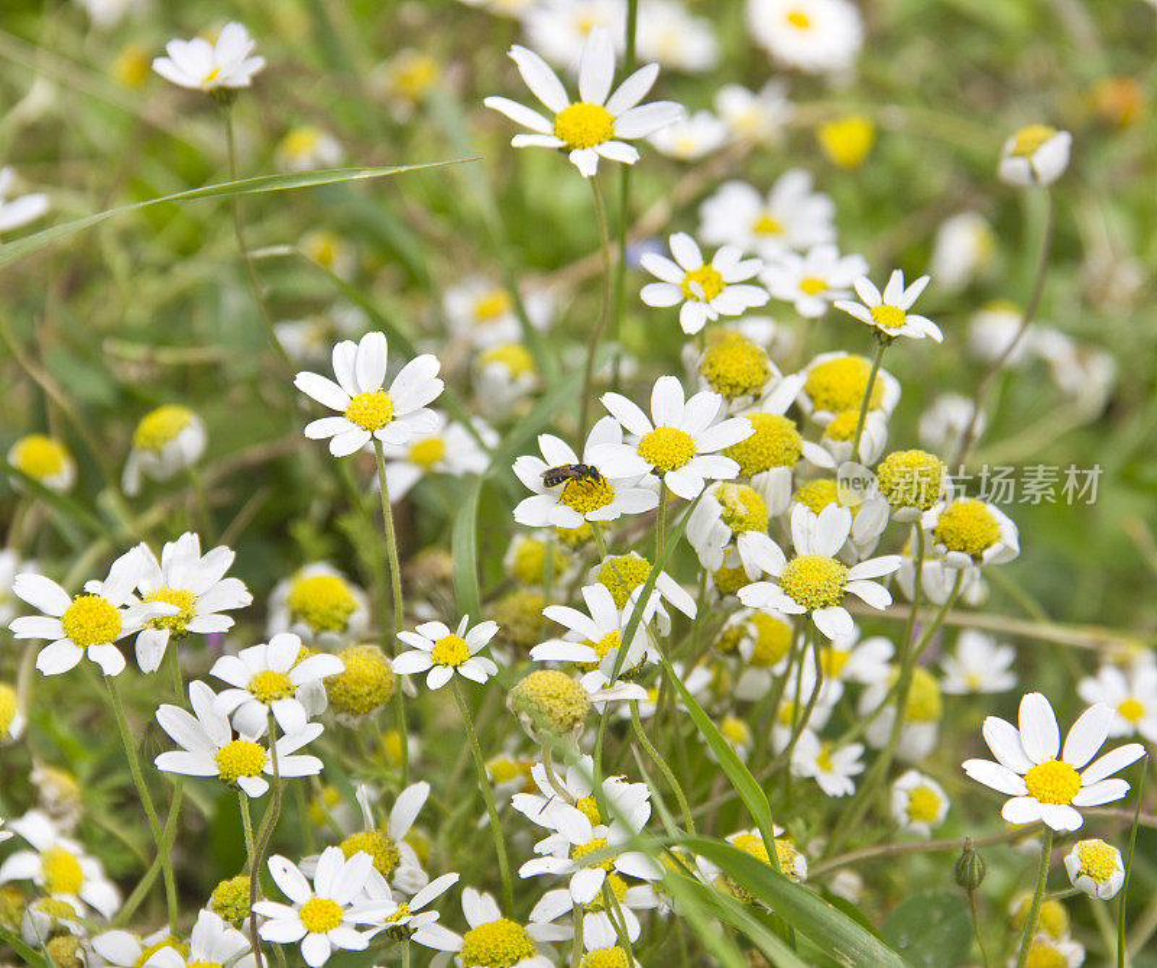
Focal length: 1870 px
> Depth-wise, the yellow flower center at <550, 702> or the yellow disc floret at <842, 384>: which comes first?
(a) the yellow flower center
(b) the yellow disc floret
a
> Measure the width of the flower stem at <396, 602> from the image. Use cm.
0.1 centimeters
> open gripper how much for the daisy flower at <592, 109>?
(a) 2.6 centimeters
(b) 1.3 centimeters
a
